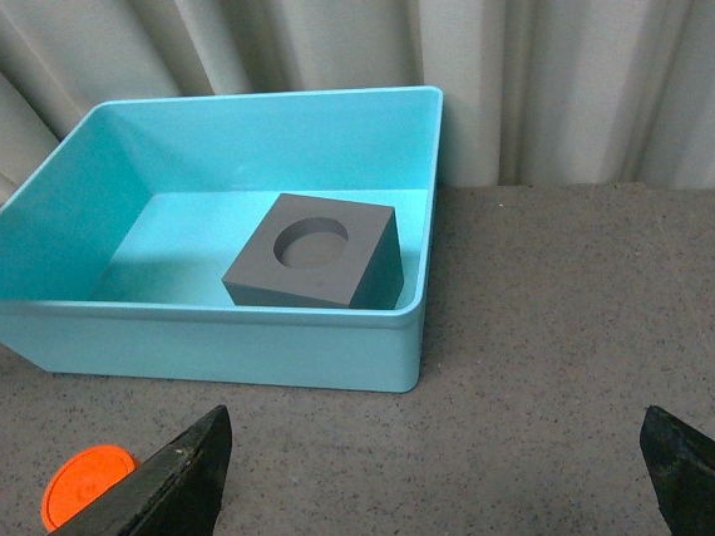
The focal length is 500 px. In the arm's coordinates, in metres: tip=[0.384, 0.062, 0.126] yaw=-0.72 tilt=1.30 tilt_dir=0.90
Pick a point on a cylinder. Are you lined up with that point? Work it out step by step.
Cylinder: pixel (85, 483)
Spot straight below the gripper: below the image
Error right in the image ≈ -0.174 m
Error up in the image ≈ 0.050 m
Image right, in the arm's axes = (cos(yaw), sin(yaw)) = (cos(-0.72), sin(-0.72)) = (0.752, -0.659)
Image up, in the arm's axes = (-sin(yaw), cos(yaw)) = (0.659, 0.752)
Move = error right × image right + error up × image up = -0.174 × (0.752, -0.659) + 0.050 × (0.659, 0.752) = (-0.098, 0.152) m
New position = tip + move = (0.384, 0.062) + (-0.098, 0.152) = (0.286, 0.214) m
Length of the move = √((-0.098)² + 0.152²) = 0.181 m
Lined up (within 0.02 m)? 0.181 ≥ 0.02, so no
